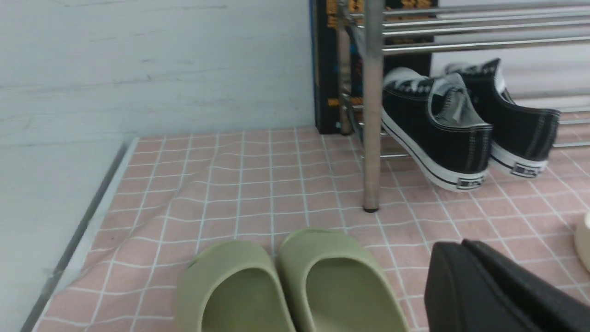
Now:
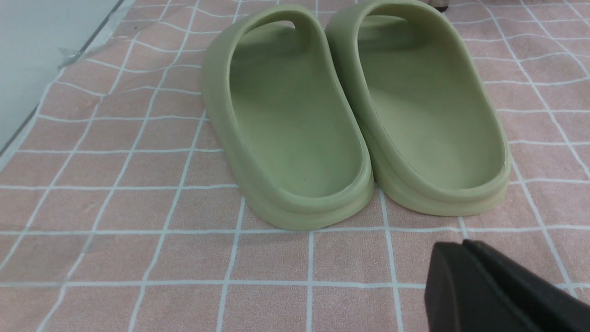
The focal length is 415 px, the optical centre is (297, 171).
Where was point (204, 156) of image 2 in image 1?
out of view
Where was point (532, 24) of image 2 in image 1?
[446, 225]
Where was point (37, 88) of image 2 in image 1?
[21, 310]
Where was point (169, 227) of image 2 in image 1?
out of view
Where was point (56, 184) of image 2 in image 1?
out of view
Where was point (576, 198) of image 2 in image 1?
out of view
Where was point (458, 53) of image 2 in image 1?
[385, 291]
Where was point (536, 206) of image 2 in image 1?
out of view
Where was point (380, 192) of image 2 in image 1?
out of view
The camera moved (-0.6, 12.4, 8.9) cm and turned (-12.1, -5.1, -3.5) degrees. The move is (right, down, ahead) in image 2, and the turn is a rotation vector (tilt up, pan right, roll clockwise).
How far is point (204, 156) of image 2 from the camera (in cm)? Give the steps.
Same point in image 1: out of view, so can't triangulate
Depth by eye ≈ 32.6 cm
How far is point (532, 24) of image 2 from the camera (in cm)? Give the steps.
Same point in image 1: (446, 225)
Lens distortion: small
With the camera's turn undone = (446, 225) rotated by (12.1, 5.1, 3.5) degrees = (487, 148)
Disparity in y = 148 − 24 = 124 px
Pixels from centre = 148 − 171 = -23 px
Depth = (focal length × move down − pixels from centre × move ahead) ÷ disparity = (415 × 12.4 − (-23) × 8.9) ÷ 124 = (5146 − (-204.7)) ÷ 124 = 5350.7 ÷ 124 = 43.2 cm
